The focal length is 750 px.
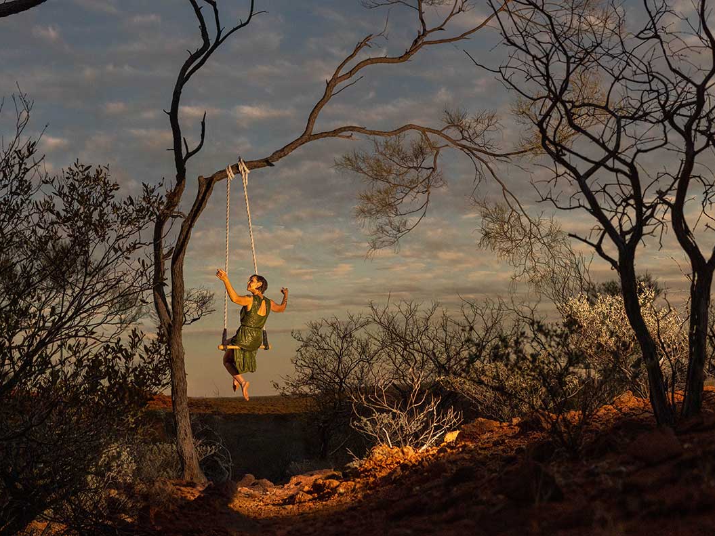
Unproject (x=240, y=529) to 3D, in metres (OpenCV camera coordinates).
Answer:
(-1.23, 2.75, 7.89)

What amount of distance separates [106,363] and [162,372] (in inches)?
21.7

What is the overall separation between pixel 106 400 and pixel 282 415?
1753 cm

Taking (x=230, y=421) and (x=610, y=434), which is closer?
(x=610, y=434)

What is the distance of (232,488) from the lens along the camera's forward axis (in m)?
10.5

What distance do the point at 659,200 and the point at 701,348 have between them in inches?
60.5

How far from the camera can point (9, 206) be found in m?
6.36

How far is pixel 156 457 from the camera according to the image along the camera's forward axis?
1342cm

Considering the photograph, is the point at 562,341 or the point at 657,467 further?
the point at 562,341

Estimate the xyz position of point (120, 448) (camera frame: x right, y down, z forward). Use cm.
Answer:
(-283, 216, 893)

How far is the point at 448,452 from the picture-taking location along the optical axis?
9.44m

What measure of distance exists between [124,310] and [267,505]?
163 inches

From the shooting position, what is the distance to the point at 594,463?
18.0ft

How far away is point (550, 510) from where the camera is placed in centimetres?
451

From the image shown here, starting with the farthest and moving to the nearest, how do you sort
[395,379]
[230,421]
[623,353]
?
[230,421] → [395,379] → [623,353]

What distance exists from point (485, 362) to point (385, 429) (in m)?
2.68

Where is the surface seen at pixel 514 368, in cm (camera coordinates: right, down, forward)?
(152, 98, 735)

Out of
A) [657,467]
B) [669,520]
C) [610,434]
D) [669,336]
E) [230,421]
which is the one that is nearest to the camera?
[669,520]

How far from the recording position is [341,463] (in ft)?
56.4

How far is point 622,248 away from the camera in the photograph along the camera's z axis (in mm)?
6946

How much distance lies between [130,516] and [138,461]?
4106 mm

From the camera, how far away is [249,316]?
33.7ft
